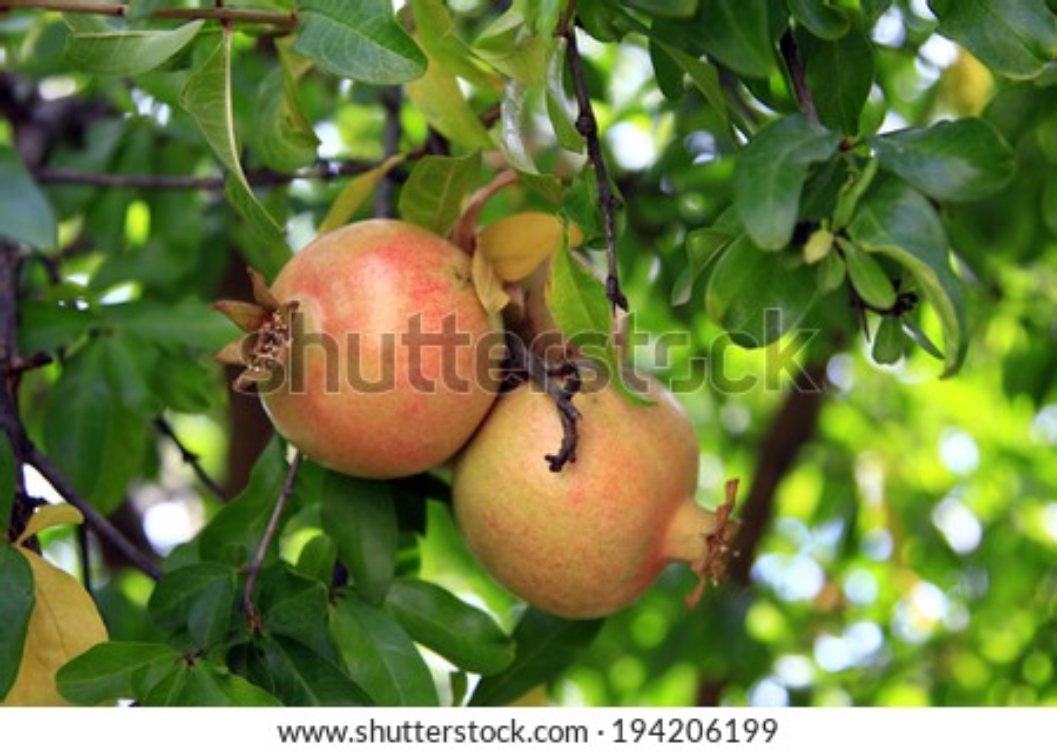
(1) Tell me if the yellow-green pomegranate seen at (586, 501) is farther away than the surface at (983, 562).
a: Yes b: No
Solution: b
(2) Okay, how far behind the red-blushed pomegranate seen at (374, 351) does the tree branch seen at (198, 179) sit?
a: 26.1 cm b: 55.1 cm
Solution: a
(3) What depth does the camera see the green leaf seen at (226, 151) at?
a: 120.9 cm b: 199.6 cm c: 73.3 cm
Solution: c
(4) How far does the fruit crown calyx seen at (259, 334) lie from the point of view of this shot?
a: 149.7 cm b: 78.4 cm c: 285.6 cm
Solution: b
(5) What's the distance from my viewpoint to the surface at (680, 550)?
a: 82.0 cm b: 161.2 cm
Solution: a
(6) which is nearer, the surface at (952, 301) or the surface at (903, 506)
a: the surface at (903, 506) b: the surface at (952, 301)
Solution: b
